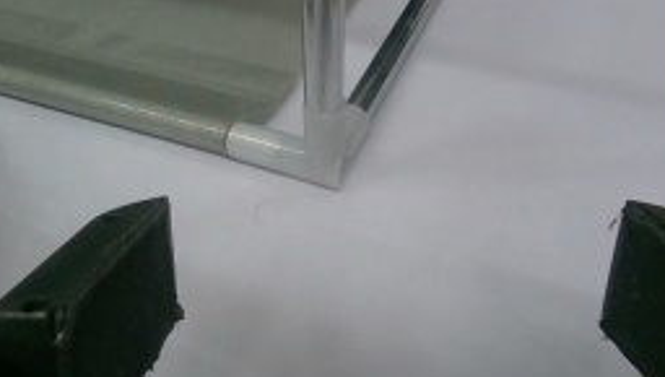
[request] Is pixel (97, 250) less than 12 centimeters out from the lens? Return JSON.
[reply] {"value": true}
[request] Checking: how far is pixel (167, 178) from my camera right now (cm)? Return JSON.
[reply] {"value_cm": 17.0}
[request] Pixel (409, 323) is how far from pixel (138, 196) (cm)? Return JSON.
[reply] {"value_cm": 8.6}
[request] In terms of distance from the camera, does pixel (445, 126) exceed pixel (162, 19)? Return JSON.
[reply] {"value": false}
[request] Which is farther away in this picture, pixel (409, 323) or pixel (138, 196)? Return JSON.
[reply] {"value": "pixel (138, 196)"}
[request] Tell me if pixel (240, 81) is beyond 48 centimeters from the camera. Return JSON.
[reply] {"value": false}
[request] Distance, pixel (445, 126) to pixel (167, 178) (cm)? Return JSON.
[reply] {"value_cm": 9.1}
